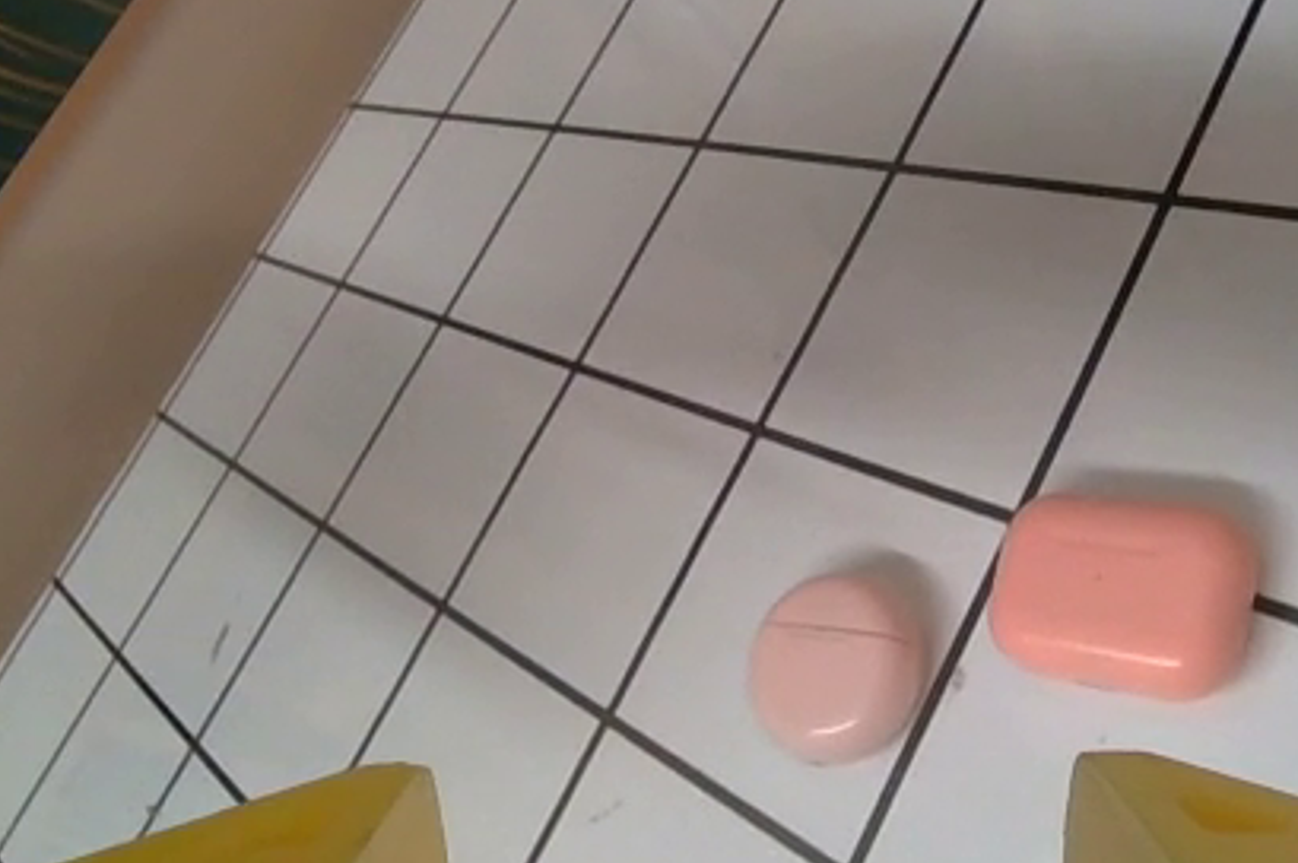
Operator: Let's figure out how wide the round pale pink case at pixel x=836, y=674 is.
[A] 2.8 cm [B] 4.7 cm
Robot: B
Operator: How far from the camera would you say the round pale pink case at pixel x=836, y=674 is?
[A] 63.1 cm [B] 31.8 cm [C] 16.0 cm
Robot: B
